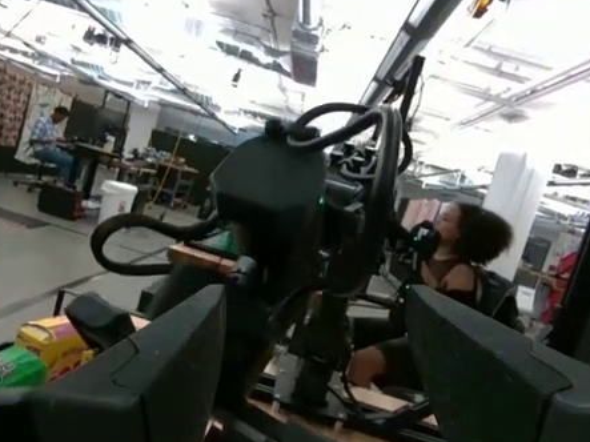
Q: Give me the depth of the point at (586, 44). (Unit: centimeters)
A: 356.7 centimeters
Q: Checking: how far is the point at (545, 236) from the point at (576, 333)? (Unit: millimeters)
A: 4465 millimeters
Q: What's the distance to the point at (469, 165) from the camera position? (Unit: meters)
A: 5.007 meters
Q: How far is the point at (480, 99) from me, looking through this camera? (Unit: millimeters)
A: 4873 millimeters
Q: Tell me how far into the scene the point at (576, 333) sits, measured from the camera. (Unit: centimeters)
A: 68.7 centimeters
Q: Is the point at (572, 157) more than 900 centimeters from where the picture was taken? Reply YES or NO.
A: NO
